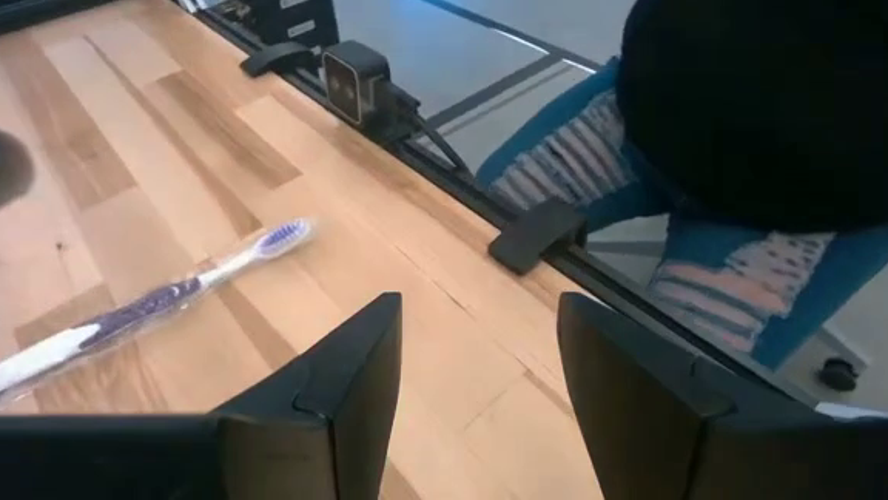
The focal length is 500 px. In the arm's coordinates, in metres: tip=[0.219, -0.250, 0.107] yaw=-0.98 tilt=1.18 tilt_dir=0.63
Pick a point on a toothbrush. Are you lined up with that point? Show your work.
Toothbrush: at (85, 338)
Where the gripper would land if lowered vertically: below the picture
Offset right in the picture ~ -0.199 m
Offset up in the picture ~ 0.076 m
Picture right, in the arm's axes = (cos(yaw), sin(yaw)) = (cos(-0.98), sin(-0.98)) = (0.557, -0.830)
Picture up, in the arm's axes = (-sin(yaw), cos(yaw)) = (0.830, 0.557)
Move = offset right * picture right + offset up * picture up = -0.199 * (0.557, -0.830) + 0.076 * (0.830, 0.557) = (-0.048, 0.208) m
New position = tip + move = (0.219, -0.250) + (-0.048, 0.208) = (0.171, -0.042) m
Length of the move = sqrt((-0.048)**2 + 0.208**2) = 0.213 m
Lined up (within 0.02 m)? 0.213 >= 0.02, so no
